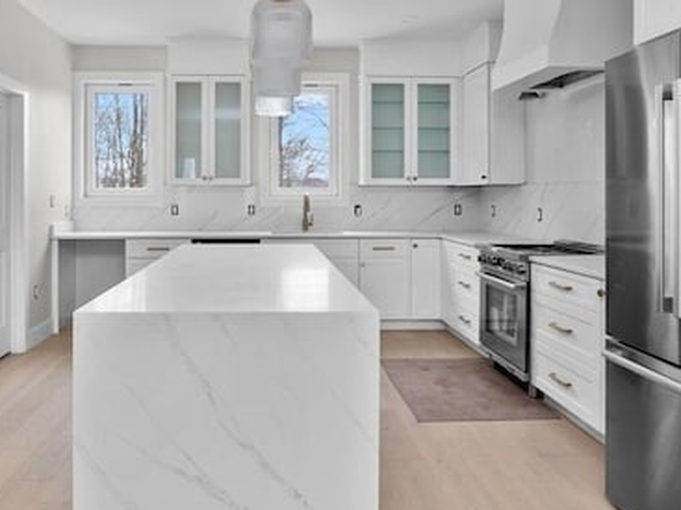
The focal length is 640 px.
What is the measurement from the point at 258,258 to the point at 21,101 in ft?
8.61

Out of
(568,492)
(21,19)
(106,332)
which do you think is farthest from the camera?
(21,19)

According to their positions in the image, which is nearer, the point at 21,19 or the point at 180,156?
the point at 21,19

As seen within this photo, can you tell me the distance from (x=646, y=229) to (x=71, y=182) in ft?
16.0

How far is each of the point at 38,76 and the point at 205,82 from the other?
54.7 inches

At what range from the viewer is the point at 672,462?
7.30 feet

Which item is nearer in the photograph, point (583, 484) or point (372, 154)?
point (583, 484)

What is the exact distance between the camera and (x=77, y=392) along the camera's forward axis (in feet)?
5.89

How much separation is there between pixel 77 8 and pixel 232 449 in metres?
3.83

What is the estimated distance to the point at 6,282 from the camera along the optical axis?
4.59m

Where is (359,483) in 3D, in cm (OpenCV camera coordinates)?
(5, 64, 190)

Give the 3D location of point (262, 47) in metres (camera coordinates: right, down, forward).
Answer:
(-0.29, -0.76, 2.29)

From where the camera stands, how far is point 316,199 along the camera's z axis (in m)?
5.92

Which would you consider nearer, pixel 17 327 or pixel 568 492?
pixel 568 492

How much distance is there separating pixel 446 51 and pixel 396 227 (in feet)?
5.37

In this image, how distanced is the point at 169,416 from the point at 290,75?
132 cm

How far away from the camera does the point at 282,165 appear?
5877mm

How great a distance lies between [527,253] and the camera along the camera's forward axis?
401 cm

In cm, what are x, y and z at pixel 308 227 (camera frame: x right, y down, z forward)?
(-30, -26, 585)

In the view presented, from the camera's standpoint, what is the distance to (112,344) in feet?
5.83

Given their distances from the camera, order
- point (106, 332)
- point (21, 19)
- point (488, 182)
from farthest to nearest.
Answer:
point (488, 182)
point (21, 19)
point (106, 332)

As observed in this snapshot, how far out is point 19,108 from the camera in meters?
4.46

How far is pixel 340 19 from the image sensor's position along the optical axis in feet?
15.8
